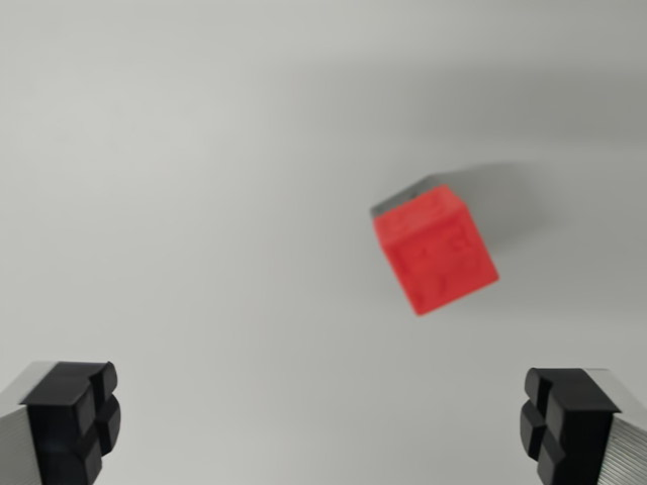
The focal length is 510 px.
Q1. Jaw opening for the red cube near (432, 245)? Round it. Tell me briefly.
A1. The red cube near (432, 245) measures 5 cm across.

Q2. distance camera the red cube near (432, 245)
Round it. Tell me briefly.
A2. The camera sees the red cube near (432, 245) at a depth of 30 cm.

